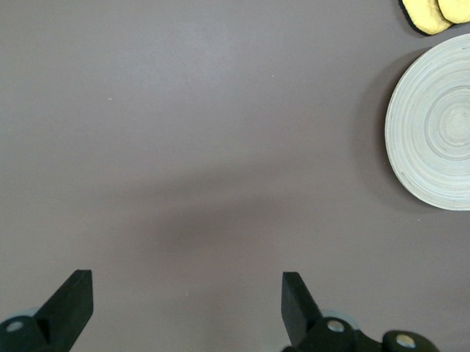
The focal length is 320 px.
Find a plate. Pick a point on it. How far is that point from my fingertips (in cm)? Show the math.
Where the fingertips would meet: pixel (188, 278), depth ~ 16.4 cm
Plate: pixel (428, 122), depth ~ 55.0 cm
Ahead = object depth - fingertip depth = 55.0 - 16.4 = 38.6 cm
Right of the fingertips ~ 38.9 cm
Down from the fingertips ~ -12.2 cm
Total distance = sqrt(ahead**2 + right**2 + down**2) = sqrt(38.6**2 + 38.9**2 + (-12.2)**2) = 56.1 cm
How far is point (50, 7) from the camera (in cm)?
52.1
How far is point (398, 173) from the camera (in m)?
0.554
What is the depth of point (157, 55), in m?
0.536
